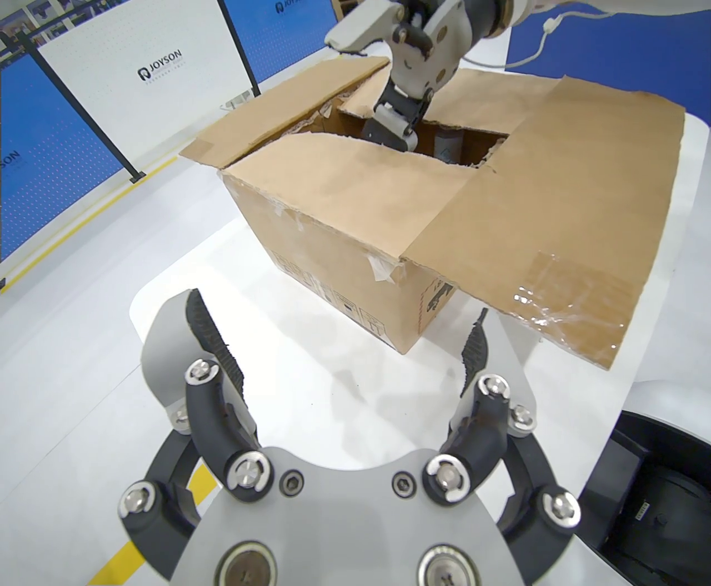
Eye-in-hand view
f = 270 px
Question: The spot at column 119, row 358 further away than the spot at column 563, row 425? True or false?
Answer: true

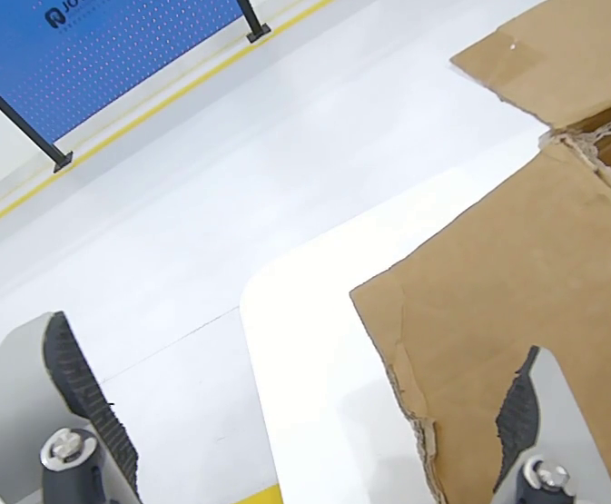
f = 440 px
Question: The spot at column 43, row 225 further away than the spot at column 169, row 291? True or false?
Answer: true

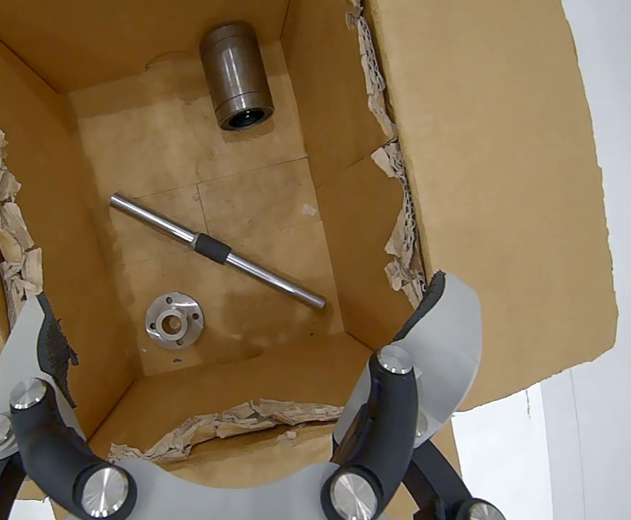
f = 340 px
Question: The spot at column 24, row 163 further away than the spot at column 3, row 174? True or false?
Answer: true

